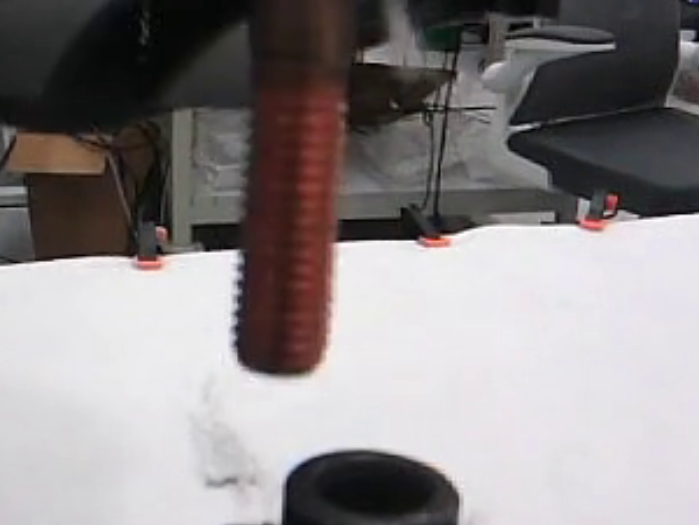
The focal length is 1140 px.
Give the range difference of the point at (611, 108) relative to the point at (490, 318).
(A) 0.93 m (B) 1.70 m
(B)
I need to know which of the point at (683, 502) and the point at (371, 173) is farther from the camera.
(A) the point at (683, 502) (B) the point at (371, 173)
(B)
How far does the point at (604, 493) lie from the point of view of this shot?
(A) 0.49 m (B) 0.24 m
(A)
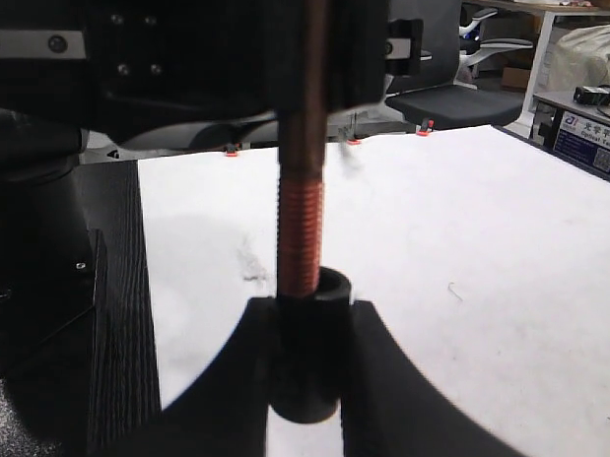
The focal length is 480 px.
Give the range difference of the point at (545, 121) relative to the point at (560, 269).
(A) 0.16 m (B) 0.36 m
(B)
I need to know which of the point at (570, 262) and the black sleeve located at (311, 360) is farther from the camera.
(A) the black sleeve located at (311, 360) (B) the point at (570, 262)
(B)
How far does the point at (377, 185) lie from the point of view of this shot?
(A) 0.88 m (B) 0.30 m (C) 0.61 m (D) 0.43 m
(C)
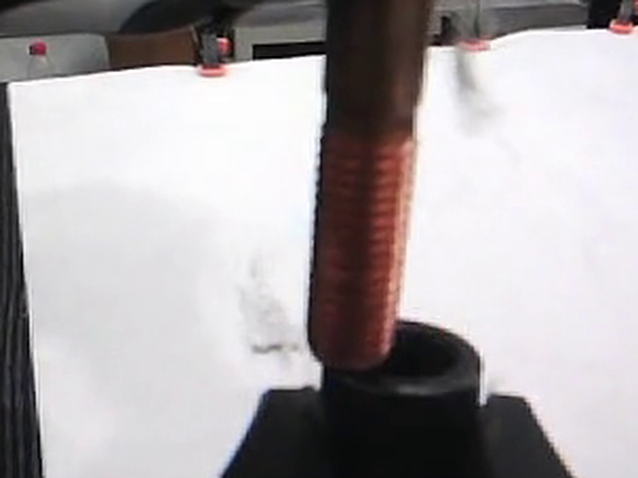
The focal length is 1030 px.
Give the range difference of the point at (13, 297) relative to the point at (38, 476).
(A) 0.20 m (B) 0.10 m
(B)
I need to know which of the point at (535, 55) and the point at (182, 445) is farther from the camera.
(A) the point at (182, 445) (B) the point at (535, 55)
(B)
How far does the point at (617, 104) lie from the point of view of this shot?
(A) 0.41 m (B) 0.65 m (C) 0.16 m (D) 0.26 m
(B)
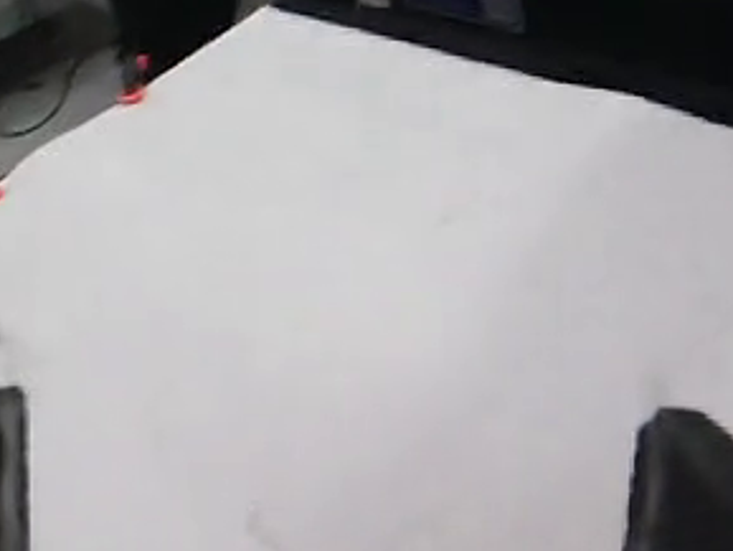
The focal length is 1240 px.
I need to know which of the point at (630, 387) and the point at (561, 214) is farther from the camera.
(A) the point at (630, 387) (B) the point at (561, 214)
(B)
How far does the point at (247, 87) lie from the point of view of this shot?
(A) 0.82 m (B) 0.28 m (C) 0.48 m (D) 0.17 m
(A)
